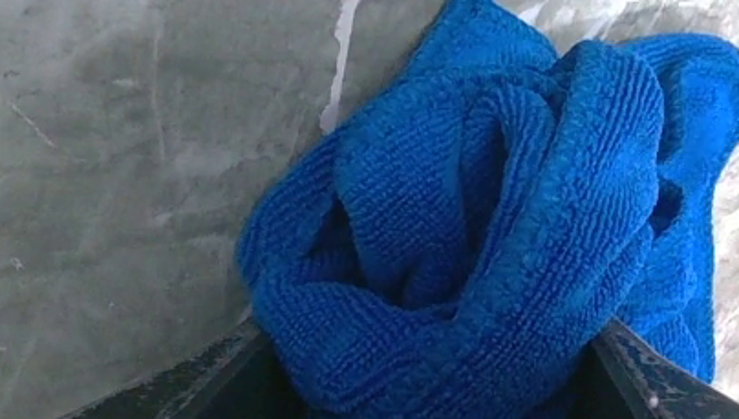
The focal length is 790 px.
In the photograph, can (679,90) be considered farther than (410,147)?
Yes

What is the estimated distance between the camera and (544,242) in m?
0.113

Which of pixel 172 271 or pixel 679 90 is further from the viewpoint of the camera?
pixel 679 90

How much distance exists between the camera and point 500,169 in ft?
0.402

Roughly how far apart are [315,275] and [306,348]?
12 mm

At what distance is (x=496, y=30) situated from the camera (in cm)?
14.2

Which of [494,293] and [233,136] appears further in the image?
[233,136]

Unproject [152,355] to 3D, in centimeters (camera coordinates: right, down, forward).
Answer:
(-3.7, 2.5, 14.2)

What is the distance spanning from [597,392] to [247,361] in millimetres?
49

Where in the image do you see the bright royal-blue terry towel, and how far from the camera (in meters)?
(480, 227), 0.123 meters

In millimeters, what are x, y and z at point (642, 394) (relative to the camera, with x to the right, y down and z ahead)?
(32, 22, 90)

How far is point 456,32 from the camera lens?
141 millimetres

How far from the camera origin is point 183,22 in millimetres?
120

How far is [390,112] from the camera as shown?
0.408ft

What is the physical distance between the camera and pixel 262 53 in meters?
0.129

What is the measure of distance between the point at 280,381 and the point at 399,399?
0.025 metres

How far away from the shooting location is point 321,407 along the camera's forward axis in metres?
0.120
